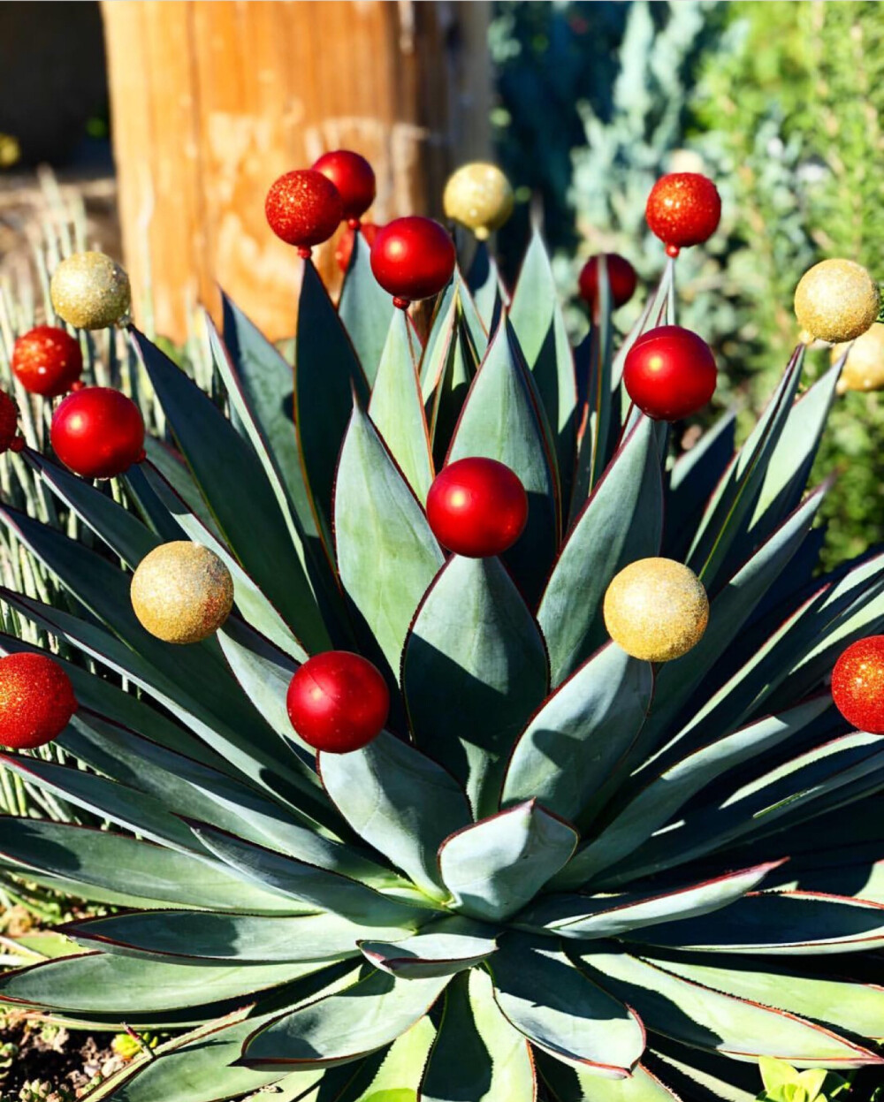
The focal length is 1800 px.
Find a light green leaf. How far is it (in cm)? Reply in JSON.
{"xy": [473, 674], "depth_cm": 117.2}
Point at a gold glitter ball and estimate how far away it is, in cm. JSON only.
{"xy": [182, 592], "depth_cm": 106.5}
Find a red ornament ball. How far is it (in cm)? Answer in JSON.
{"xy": [338, 702], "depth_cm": 102.3}
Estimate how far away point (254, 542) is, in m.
1.342
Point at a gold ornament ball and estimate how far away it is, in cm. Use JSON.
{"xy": [656, 610], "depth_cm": 102.3}
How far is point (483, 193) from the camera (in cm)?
148.9
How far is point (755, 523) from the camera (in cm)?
138.4
